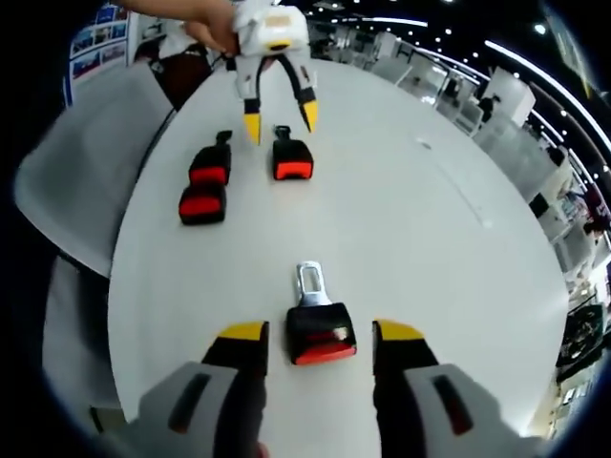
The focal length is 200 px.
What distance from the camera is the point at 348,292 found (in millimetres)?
186

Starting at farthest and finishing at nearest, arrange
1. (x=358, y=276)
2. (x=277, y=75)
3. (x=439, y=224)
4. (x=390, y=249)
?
1. (x=277, y=75)
2. (x=439, y=224)
3. (x=390, y=249)
4. (x=358, y=276)

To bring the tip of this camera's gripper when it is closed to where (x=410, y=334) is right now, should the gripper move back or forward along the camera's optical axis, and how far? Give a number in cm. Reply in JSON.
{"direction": "back", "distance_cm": 5.1}

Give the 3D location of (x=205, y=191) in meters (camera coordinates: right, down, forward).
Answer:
(-0.108, -0.044, 0.184)

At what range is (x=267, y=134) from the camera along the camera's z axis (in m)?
0.320

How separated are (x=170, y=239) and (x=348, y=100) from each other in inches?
23.72

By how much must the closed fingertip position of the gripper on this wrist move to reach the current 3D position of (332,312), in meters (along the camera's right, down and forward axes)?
(0.012, -0.003, 0.018)

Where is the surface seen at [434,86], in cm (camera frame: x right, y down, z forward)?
(326.6, -393.0, 353.9)

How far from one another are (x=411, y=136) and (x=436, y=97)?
5.501m

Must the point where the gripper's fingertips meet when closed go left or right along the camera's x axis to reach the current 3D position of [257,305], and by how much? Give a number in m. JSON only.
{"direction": "left", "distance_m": 0.051}

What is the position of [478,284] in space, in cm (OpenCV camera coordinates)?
(24.6, 7.5, 21.7)

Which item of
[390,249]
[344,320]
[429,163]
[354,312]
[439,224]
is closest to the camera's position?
[344,320]

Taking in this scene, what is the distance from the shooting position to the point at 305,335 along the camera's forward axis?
129 mm

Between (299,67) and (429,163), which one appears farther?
(429,163)

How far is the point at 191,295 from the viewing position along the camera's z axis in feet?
0.511

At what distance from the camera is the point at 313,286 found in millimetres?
181

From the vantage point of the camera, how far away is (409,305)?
7.35 inches

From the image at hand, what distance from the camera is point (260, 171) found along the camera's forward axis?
0.851 feet

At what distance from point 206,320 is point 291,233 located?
12.2 centimetres

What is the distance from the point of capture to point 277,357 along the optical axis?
0.468 feet

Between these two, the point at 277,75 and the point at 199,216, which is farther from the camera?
the point at 277,75

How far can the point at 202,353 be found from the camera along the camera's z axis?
130mm

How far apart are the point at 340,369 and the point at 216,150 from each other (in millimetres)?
288

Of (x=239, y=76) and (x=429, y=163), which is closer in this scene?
(x=239, y=76)

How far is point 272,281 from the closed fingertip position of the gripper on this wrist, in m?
0.070

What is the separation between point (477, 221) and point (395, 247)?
0.243 m

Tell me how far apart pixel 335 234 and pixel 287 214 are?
58mm
